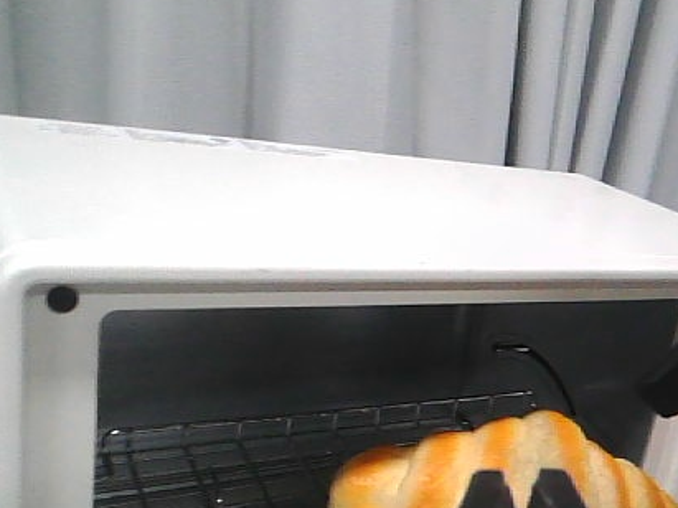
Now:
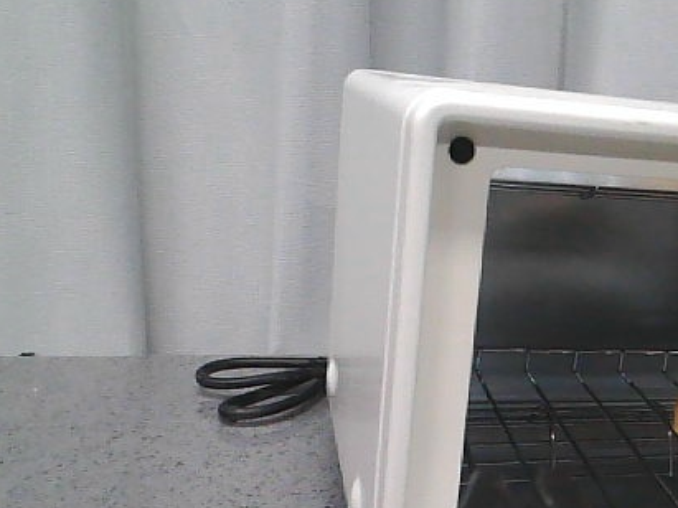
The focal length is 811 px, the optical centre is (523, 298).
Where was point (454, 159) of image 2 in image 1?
[54, 308]
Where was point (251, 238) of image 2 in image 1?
out of view
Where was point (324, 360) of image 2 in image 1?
out of view
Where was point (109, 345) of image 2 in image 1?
out of view
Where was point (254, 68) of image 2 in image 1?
out of view
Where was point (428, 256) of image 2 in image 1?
[28, 407]
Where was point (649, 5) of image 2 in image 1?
[340, 21]
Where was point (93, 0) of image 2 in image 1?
out of view
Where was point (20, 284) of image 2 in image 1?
out of view
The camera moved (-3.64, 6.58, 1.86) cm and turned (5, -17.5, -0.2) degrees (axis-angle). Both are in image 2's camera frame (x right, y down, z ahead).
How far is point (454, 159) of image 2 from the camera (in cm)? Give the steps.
In image 1: (54, 308)
Lens distortion: small
Corrected for the turn = (54, 308) rotated by (-5, 17.5, 0.2) degrees = (341, 373)
Disparity in y = 373 - 159 = 214 px
Pixels from centre = 373 - 298 = 75 px
Depth = (focal length * move down - pixels from centre * move ahead) / disparity = (811 * 6.58 - 75 * 1.86) / 214 = (5336.38 - 139.5) / 214 = 5196.88 / 214 = 24.3 cm
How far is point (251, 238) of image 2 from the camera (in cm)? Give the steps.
In image 1: out of view, so can't triangulate
Estimated depth ~ 60.0 cm
